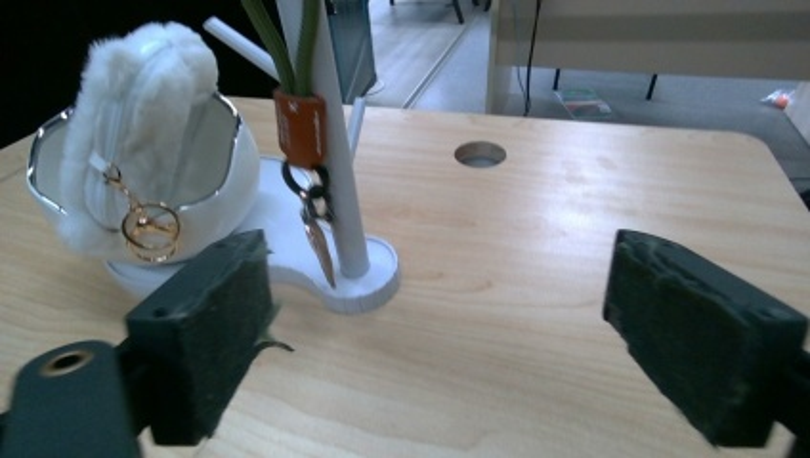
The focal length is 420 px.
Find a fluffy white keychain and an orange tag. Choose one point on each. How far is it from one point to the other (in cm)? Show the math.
Fluffy white keychain: at (149, 75), depth ≈ 21.3 cm
Orange tag: at (298, 109), depth ≈ 18.5 cm
Difference across the image ≈ 8.8 cm
Depth difference = 21.3 − 18.5 = 2.8 cm
Total distance = √(difference across the image² + depth difference²) = √(8.8² + 2.8²) = 9.2 cm
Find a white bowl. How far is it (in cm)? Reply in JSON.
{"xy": [213, 205], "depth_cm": 25.6}
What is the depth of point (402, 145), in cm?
42.3
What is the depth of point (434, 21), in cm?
305.2
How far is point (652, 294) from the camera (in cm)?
7.5
